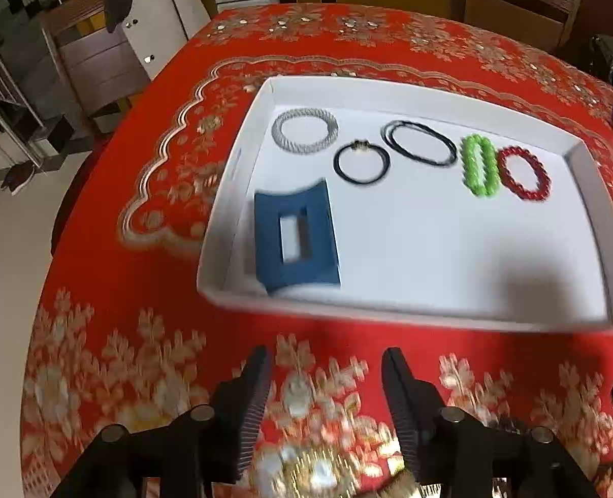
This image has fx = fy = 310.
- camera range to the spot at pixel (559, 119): 11.4 inches
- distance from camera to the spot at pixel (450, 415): 2.7 inches
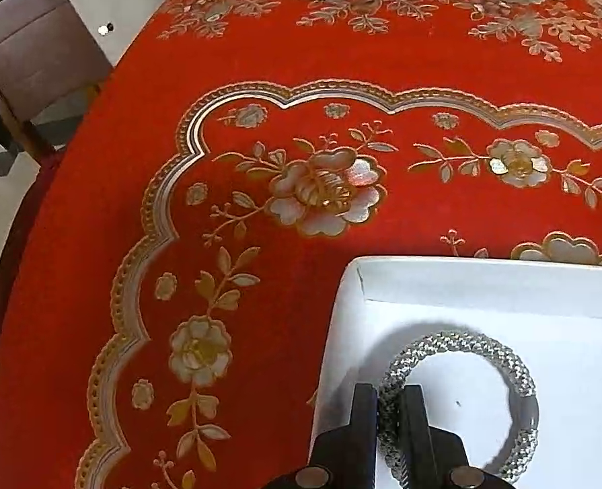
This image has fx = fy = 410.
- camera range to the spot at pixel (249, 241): 6.6 inches
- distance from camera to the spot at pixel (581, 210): 5.8 inches
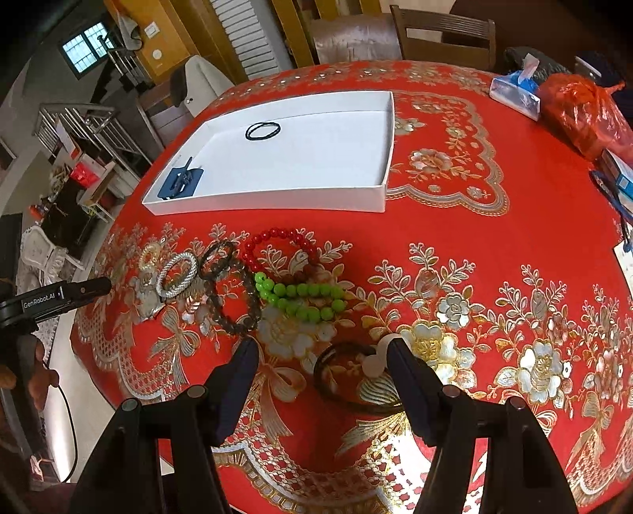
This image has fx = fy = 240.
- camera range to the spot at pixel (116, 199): 87.8 inches
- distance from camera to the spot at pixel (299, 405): 6.1 inches
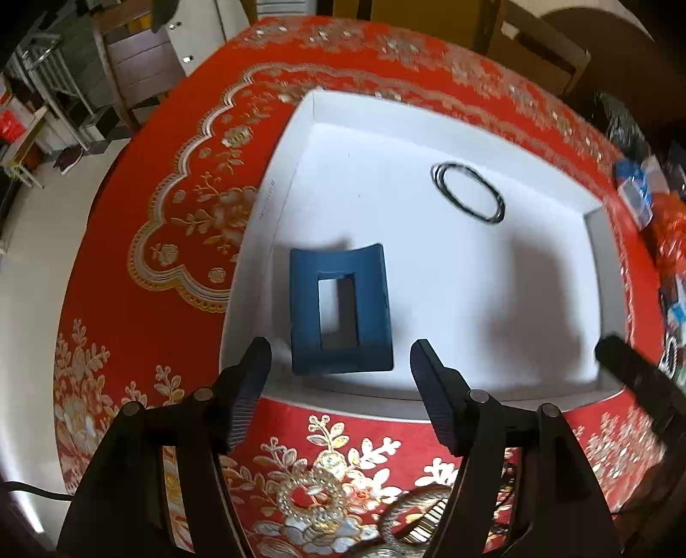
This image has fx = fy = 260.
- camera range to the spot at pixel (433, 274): 6.5 inches
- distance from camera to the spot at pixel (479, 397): 2.8 inches
